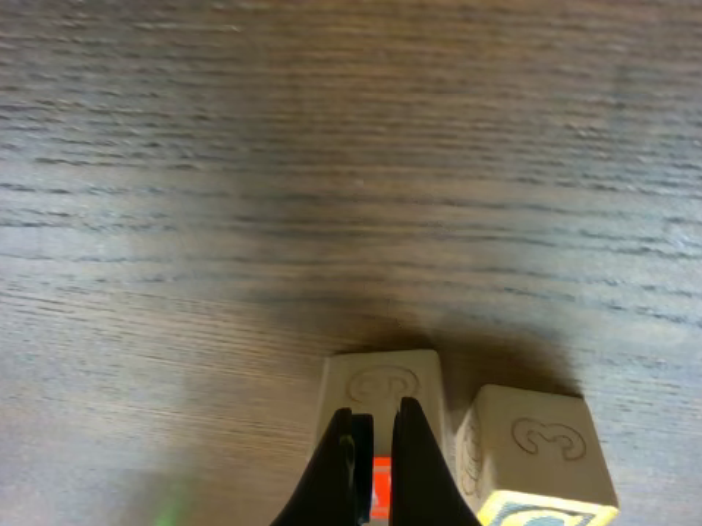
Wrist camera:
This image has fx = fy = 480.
| deeper of the spot at pixel (103,142) and the spot at pixel (669,377) | spot at pixel (669,377) |
| distance between the spot at pixel (669,377) and the spot at pixel (578,53) (inches) | 3.5 |
| the spot at pixel (639,205) z distance from camera (inches) | 3.6 |
| distance camera to the spot at pixel (604,318) (inches) | 4.3 |
| camera depth of the spot at pixel (578,53) (inches) | 3.0 |
| depth of the spot at pixel (465,185) (inches) | 3.7 |
| camera range to the spot at pixel (677,166) (inches) | 3.3 |
| Euclidean distance the spot at pixel (103,142) to the spot at pixel (604,318) (inches) | 4.6 |
